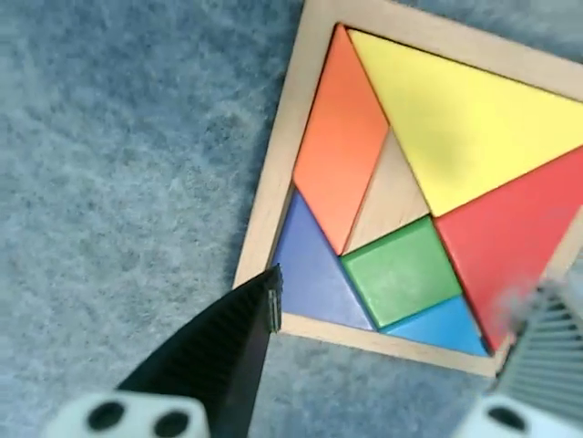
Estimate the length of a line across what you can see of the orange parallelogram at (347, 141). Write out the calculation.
Actual span ~ 2.6 cm
Edge pixels: (305, 129), (380, 151)
Span in pixels = sqrt((380 - 305)**2 + (151 - 129)**2) = 78 px
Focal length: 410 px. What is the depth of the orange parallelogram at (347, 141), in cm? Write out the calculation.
Depth = focal length * actual span / span in pixels = 410 * 2.6 / 78 = 13.7 cm
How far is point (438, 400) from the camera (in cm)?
18.9
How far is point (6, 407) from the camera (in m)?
0.18
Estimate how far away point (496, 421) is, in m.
0.07
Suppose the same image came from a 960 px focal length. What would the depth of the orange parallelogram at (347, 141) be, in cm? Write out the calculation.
Depth = focal length * actual span / span in pixels = 960 * 2.6 / 78 = 32.0 cm
